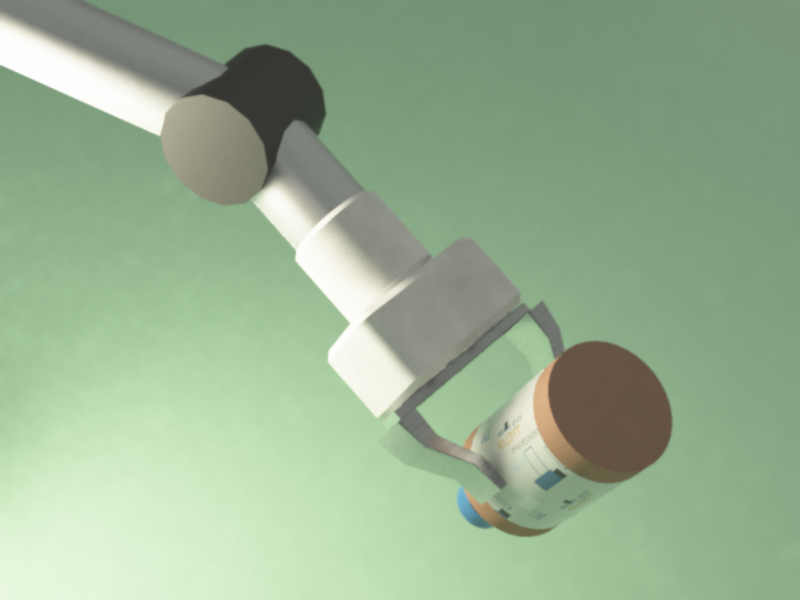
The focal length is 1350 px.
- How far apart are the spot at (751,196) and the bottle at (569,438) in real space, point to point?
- 35.2 inches
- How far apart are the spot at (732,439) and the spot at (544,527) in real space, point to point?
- 19.0 inches
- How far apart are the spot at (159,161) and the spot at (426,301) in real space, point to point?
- 29.5 inches
